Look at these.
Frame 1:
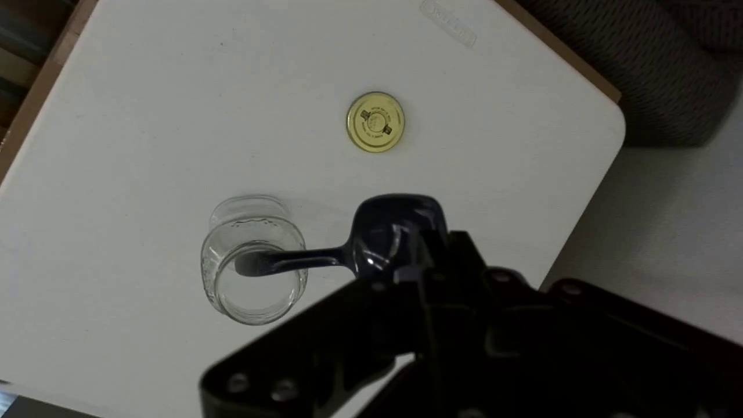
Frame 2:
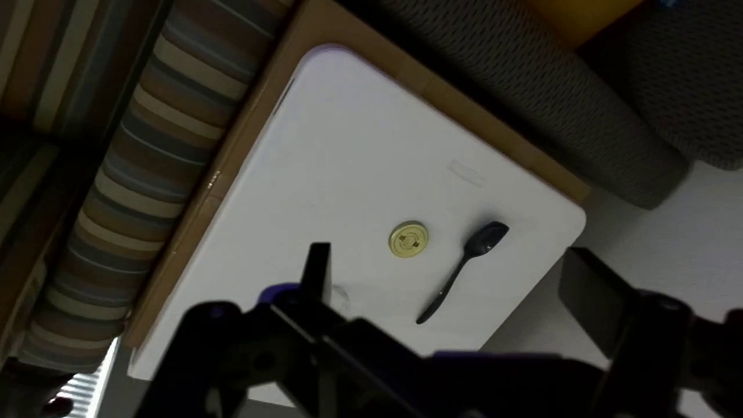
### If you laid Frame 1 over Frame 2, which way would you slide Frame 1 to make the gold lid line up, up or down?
Down

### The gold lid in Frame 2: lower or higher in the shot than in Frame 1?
Lower

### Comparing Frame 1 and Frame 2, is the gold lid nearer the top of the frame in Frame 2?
No

